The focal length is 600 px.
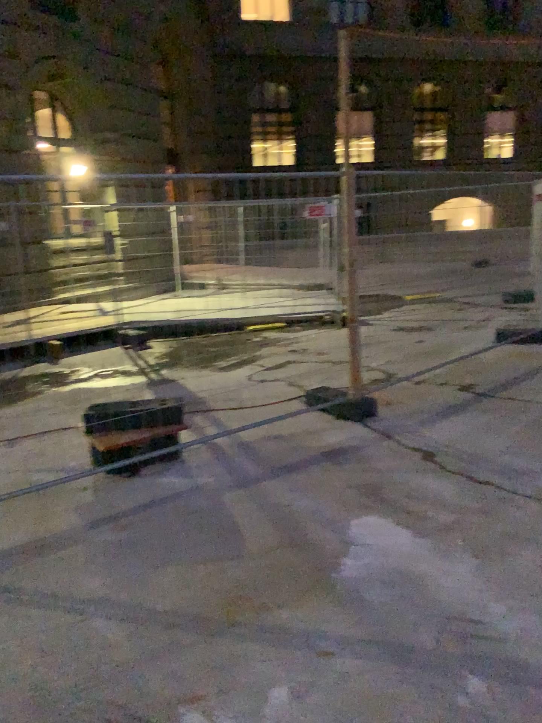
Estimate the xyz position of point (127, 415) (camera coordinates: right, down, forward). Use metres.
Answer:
(-1.01, 0.44, 4.23)

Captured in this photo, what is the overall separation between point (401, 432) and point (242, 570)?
2079 mm

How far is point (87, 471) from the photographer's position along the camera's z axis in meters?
4.08

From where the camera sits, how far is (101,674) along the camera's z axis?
2217mm

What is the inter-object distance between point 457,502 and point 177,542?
1.57 m

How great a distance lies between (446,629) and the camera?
235cm

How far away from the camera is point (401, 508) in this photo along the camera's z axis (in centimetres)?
337

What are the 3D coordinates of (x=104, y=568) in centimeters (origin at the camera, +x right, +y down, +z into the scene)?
(-81, 105, 294)

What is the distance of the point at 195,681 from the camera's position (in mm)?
2166

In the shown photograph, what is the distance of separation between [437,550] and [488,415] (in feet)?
6.97

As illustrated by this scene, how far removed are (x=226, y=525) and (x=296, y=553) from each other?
0.49m

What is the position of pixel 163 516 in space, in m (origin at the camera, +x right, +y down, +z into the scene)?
(-0.61, 0.93, 3.42)

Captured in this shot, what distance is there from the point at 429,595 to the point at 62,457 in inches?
110

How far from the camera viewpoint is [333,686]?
6.90 feet

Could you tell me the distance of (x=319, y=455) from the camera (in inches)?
165

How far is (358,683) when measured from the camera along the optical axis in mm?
2105

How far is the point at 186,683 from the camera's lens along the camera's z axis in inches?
84.7
